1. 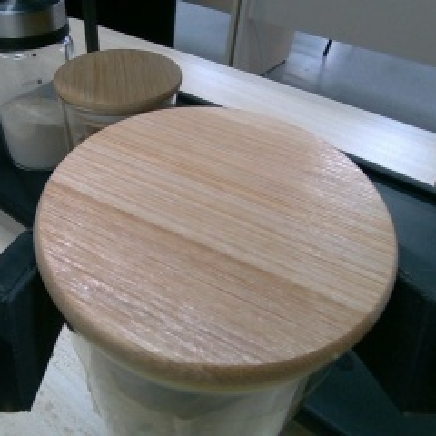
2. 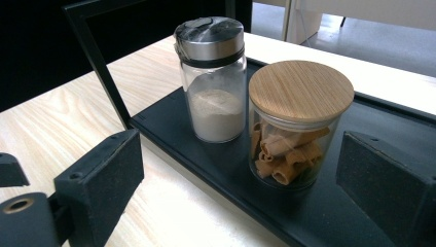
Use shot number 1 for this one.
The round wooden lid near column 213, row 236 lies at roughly 6.0 centimetres from the camera.
